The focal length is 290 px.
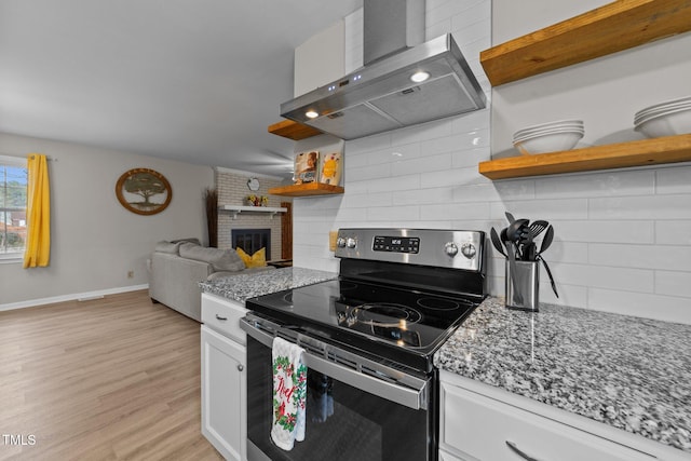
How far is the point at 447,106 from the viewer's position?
4.05 ft

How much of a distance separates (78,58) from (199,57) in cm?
88

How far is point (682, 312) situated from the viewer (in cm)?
89

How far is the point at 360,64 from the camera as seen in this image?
166 cm

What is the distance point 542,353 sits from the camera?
659 mm

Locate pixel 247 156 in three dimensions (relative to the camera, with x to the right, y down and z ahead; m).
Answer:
(-1.73, -1.32, 5.11)

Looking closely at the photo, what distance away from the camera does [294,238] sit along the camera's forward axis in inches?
79.4

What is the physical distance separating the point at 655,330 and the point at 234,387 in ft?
4.79

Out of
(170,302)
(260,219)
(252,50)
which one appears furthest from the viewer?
(260,219)

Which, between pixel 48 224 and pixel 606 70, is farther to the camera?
pixel 48 224

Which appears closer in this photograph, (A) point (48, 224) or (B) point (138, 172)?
(A) point (48, 224)

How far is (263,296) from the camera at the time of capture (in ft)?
3.90

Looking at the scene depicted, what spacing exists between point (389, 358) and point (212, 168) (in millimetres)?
6238

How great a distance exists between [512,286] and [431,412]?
557 millimetres

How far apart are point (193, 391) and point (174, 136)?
11.0ft

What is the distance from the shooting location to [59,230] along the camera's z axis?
4219 mm

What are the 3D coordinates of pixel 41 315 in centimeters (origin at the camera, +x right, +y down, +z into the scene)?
(-376, 106, 357)

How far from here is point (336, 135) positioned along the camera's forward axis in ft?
5.45

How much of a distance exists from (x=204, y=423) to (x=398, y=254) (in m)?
1.29

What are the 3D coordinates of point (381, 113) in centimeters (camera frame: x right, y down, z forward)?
(17, -54, 133)

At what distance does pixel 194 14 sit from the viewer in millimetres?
1688

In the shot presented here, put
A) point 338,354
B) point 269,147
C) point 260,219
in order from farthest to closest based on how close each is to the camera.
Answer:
1. point 260,219
2. point 269,147
3. point 338,354

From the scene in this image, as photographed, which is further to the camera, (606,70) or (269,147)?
(269,147)
